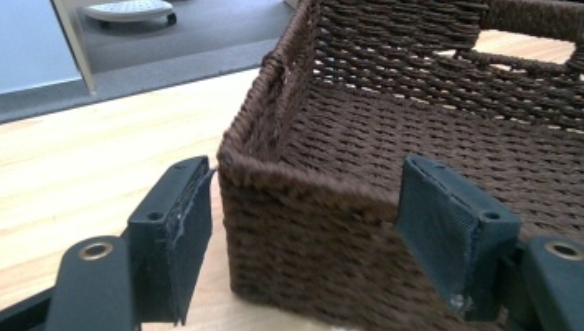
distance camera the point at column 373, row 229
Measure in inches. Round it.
~6 in
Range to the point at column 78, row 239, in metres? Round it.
~0.24 m
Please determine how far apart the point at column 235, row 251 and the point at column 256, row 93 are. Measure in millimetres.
~88 mm
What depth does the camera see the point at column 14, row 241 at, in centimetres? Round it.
~24 cm
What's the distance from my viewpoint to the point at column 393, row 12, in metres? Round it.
~0.33 m
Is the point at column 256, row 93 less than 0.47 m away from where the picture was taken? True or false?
true
